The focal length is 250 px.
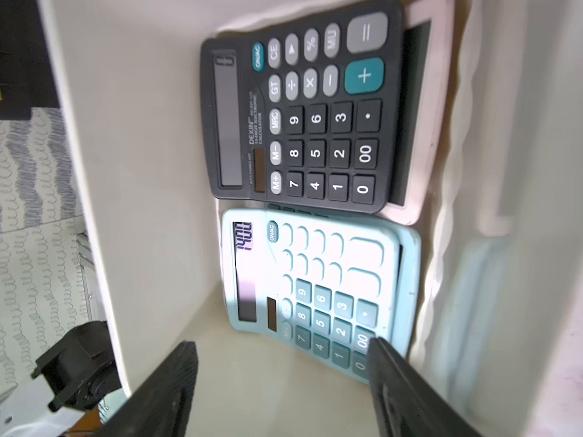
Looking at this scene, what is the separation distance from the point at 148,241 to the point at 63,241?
493 millimetres

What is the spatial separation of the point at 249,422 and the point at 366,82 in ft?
0.747

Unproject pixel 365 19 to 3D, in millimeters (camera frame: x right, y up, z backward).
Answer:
(42, 106, -141)

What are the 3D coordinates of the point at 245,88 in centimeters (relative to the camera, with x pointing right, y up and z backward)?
(-3.6, 9.4, -18.6)

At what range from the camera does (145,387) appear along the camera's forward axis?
0.069 meters

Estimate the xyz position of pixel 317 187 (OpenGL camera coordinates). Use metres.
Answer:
(0.018, 0.021, -0.178)

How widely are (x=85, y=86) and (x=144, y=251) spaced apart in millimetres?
106

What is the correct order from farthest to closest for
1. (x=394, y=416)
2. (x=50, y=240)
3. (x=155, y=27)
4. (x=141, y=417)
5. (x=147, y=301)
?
(x=50, y=240)
(x=147, y=301)
(x=155, y=27)
(x=394, y=416)
(x=141, y=417)

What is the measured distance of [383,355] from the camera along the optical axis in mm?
84

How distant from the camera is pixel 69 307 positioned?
545 mm

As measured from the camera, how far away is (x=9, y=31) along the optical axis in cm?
21.9

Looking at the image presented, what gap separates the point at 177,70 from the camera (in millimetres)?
178

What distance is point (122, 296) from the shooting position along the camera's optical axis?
6.82 inches

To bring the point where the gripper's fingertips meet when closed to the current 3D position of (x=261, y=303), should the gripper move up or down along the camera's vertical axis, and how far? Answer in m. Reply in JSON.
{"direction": "down", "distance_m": 0.027}

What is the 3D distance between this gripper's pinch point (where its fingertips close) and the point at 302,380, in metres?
0.137

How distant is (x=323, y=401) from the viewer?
19.5 centimetres

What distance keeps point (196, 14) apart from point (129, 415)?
21.3 cm

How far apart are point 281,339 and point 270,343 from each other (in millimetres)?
14

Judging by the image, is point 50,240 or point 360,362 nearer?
point 360,362

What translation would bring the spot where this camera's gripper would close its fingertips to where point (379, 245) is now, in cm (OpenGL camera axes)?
(6.3, 3.2, -7.0)

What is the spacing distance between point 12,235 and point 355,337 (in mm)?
615

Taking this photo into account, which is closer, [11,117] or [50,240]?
[11,117]

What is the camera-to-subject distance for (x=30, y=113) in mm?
253

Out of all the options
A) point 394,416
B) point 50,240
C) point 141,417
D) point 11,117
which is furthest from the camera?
point 50,240

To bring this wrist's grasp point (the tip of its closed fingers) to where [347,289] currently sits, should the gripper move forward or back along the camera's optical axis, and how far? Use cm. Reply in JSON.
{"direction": "forward", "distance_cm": 9.1}

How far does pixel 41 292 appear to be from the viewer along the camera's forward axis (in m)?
0.490
